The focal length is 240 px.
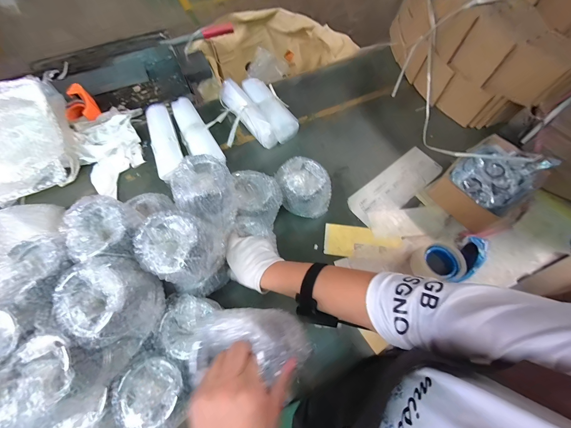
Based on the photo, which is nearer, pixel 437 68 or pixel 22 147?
pixel 22 147

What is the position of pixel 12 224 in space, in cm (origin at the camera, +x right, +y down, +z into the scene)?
(-63.5, 2.6, 56.9)

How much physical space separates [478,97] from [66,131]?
110.5 centimetres

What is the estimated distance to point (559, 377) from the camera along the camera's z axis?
0.15 m

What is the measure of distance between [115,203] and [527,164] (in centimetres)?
87.0

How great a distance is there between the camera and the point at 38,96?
2.012 feet

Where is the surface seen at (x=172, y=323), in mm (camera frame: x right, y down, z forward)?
(-203, 196, 438)

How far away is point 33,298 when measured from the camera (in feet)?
1.19

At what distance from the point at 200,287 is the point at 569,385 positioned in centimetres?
46.2

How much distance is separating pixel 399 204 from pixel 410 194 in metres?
0.04

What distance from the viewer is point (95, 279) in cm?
35.7

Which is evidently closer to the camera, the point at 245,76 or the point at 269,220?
the point at 269,220

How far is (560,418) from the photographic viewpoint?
141 mm

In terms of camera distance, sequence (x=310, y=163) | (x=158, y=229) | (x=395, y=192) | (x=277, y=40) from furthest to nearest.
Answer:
(x=277, y=40)
(x=395, y=192)
(x=310, y=163)
(x=158, y=229)

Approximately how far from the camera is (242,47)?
1.11 m

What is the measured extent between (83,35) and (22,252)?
2285 mm

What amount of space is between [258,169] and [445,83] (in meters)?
0.58

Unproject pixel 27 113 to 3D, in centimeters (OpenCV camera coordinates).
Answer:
(-64.1, -25.1, 60.9)

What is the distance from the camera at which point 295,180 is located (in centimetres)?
55.7

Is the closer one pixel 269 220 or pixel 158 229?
pixel 158 229

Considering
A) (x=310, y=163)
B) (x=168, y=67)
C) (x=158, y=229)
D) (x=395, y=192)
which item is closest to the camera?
(x=158, y=229)

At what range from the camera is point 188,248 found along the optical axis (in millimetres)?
369

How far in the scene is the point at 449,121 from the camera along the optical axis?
2.451 ft
